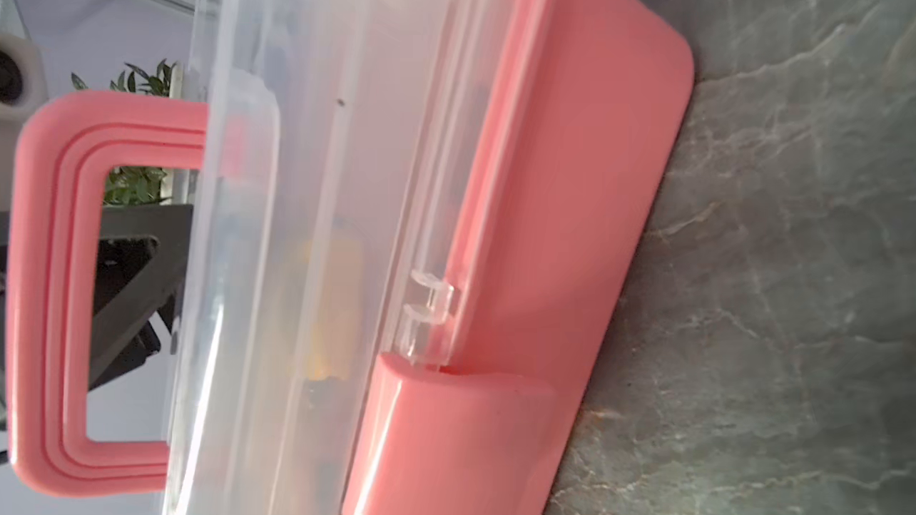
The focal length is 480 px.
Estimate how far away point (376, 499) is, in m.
0.123
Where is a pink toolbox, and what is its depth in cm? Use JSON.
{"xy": [428, 137], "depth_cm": 10.7}
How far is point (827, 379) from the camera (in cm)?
11.3
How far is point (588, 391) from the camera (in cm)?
17.2
